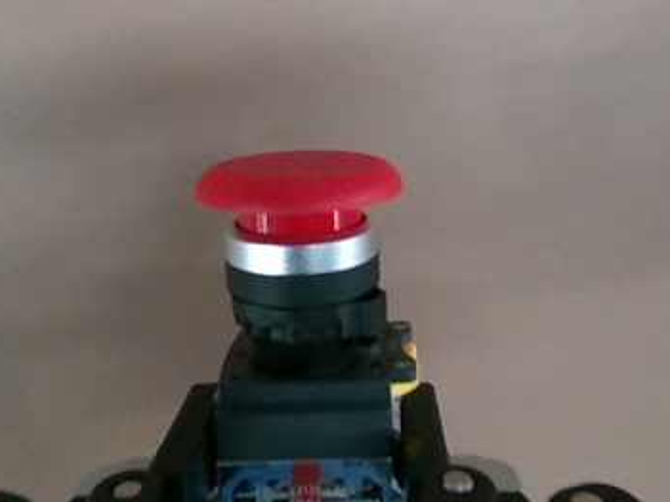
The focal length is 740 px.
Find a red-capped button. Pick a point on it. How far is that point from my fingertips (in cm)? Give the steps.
Where the fingertips would meet: at (310, 422), depth ~ 16.4 cm
Red-capped button: at (289, 197), depth ~ 13.0 cm
Ahead = object depth - fingertip depth = 13.0 - 16.4 = -3.4 cm
Right of the fingertips ~ -0.2 cm
Down from the fingertips ~ -5.2 cm
Total distance = sqrt(ahead**2 + right**2 + down**2) = sqrt((-3.4)**2 + (-0.2)**2 + (-5.2)**2) = 6.2 cm
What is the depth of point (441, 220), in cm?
25.4
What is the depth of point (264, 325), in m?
0.135
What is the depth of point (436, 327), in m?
0.262
